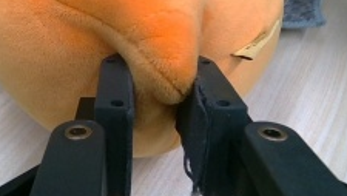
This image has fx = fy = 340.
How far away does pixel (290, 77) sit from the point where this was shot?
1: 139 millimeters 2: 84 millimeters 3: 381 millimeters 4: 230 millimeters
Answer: 4
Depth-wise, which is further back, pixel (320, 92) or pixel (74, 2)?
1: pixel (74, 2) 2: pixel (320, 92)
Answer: 2
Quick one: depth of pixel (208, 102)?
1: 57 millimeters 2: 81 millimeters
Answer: 2
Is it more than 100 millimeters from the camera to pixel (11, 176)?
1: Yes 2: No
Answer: 1
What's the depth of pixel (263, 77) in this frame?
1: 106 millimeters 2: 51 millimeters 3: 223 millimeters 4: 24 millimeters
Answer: 3
